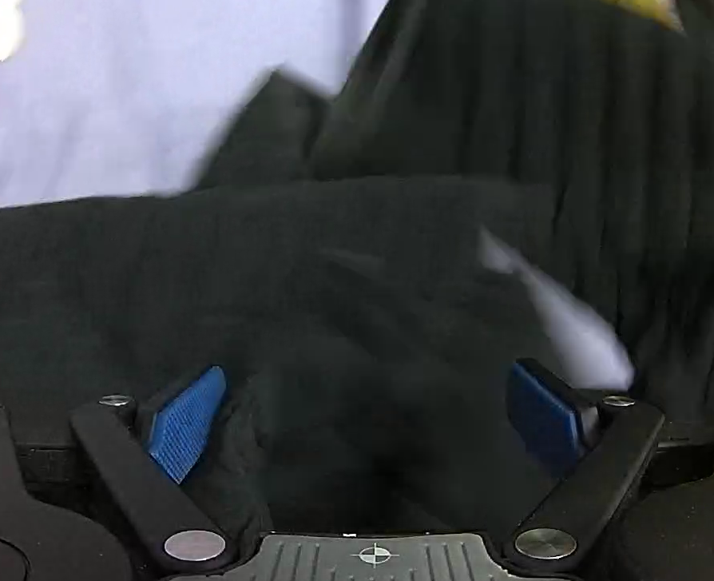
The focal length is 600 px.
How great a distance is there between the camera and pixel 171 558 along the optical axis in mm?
62

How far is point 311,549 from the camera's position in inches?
2.53

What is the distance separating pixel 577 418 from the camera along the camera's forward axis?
103 mm

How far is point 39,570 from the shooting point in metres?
0.05

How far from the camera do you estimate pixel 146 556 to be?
64 millimetres

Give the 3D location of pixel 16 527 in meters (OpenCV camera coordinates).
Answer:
(-0.041, 0.030, 0.060)

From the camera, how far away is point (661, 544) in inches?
2.18

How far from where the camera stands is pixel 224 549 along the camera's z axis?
0.210 feet

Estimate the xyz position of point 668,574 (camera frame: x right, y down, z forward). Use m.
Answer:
(0.032, 0.030, 0.050)

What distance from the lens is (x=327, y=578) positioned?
0.195 feet

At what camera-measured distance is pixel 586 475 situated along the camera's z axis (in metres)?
0.08

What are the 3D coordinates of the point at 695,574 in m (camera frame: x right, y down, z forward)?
(0.035, 0.031, 0.049)
